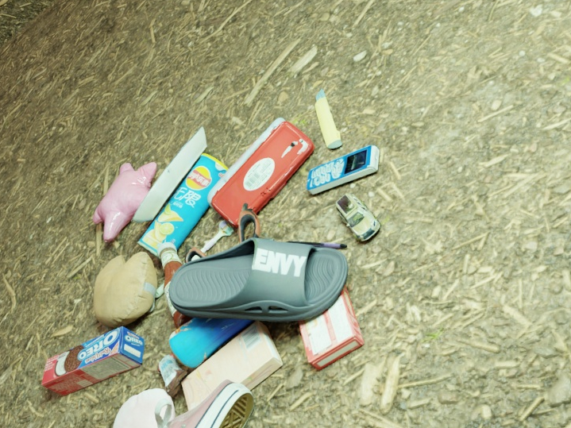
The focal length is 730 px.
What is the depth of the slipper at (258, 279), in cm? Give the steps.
Edge pixels: (173, 274), (345, 284)
Actual size across the line of sight ≈ 23.9 cm
Size in pixels = √((345 − 173)² + (284 − 274)²) = 172 px
Distance from the camera = focal length × actual size / size in pixels = 730 × 23.9 / 172 = 101.4 cm
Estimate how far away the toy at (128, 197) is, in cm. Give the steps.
Edge pixels: (154, 161), (106, 242)
Actual size across the line of sight ≈ 19.6 cm
Size in pixels = √((154 − 106)² + (242 − 161)²) = 94 px
Distance from the camera = focal length × actual size / size in pixels = 730 × 19.6 / 94 = 152.2 cm
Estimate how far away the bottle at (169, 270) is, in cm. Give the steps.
Edge pixels: (167, 242), (181, 325)
Actual size across the line of sight ≈ 14.4 cm
Size in pixels = √((181 − 167)² + (325 − 242)²) = 84 px
Distance from the camera = focal length × actual size / size in pixels = 730 × 14.4 / 84 = 125.1 cm
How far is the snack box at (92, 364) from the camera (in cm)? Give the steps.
Edge pixels: (41, 381), (144, 340)
Actual size across the line of sight ≈ 19.5 cm
Size in pixels = √((144 − 41)² + (381 − 340)²) = 111 px
Distance from the camera = focal length × actual size / size in pixels = 730 × 19.5 / 111 = 128.2 cm
